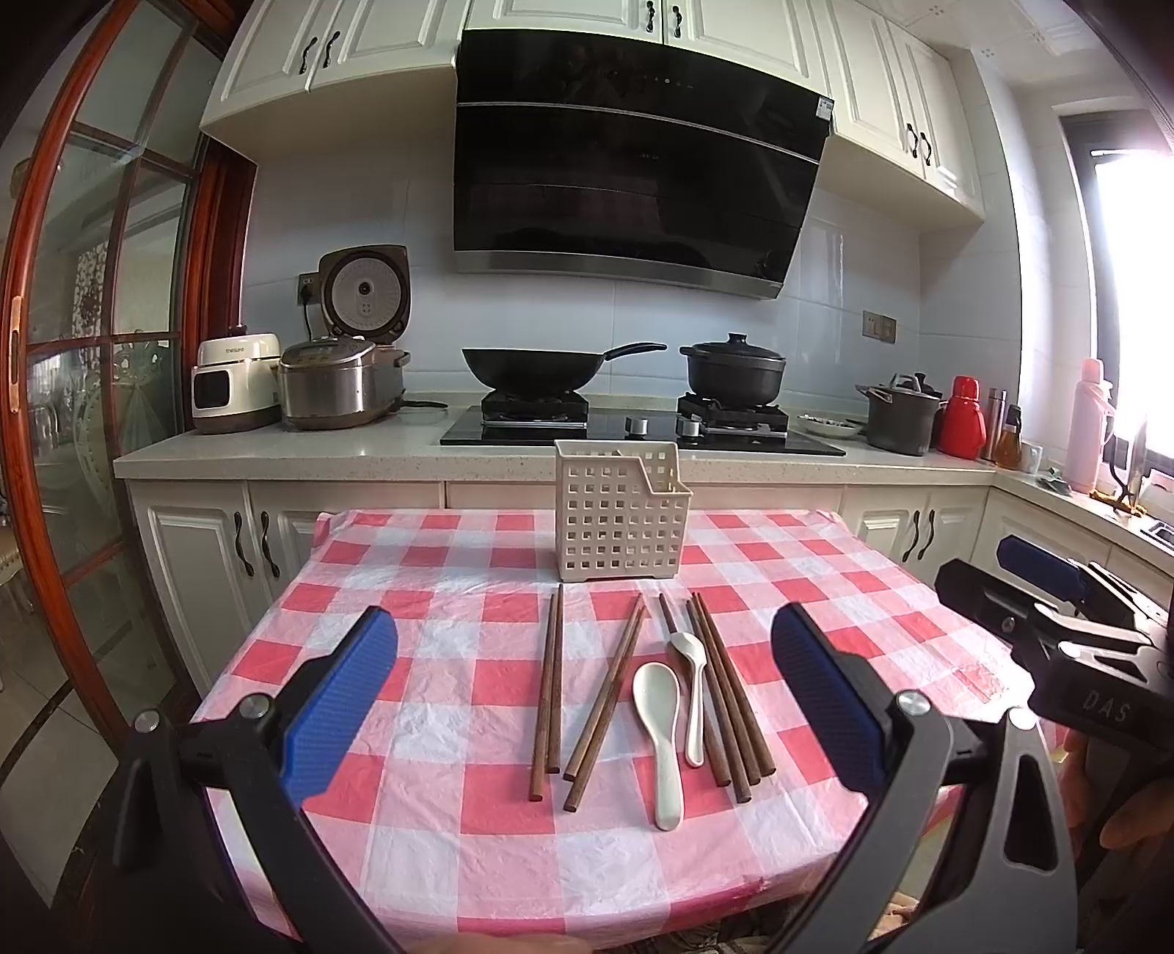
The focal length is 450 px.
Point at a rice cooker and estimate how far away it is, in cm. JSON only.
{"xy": [342, 374], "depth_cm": 79.9}
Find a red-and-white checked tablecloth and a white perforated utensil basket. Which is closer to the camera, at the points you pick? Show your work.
Red-and-white checked tablecloth: at (440, 821), depth ≈ 20.5 cm
White perforated utensil basket: at (619, 511), depth ≈ 48.4 cm
Compare the depths: 20.5 < 48.4
Closer to the camera: red-and-white checked tablecloth
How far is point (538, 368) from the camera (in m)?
0.837
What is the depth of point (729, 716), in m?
0.299
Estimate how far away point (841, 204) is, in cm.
116.5
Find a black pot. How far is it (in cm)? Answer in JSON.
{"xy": [733, 370], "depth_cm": 90.5}
